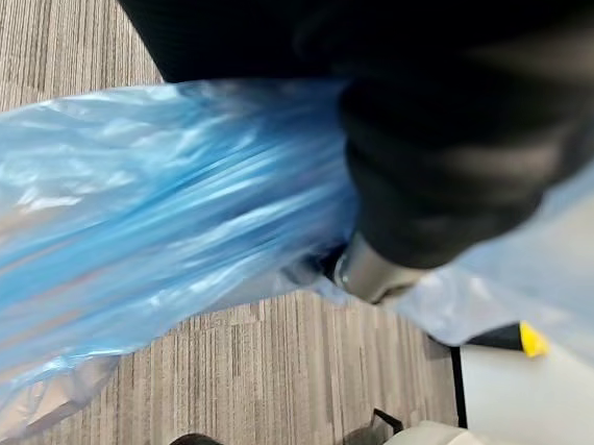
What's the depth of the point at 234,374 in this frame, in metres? 0.702 m
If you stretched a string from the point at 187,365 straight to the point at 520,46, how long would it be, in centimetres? 70.2 cm
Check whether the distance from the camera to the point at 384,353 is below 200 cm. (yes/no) Yes
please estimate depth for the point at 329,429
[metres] 0.877 m
